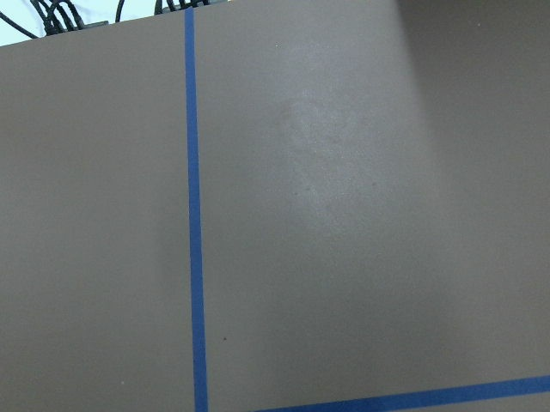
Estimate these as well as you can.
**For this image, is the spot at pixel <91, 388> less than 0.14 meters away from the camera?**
no

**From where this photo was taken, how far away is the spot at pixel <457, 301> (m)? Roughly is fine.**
0.30 meters

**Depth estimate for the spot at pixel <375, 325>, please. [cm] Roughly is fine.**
30 centimeters

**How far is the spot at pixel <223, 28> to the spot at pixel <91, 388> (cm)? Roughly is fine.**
36 centimeters

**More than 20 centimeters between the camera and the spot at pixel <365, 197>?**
yes

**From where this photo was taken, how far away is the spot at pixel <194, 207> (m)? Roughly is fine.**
0.35 meters

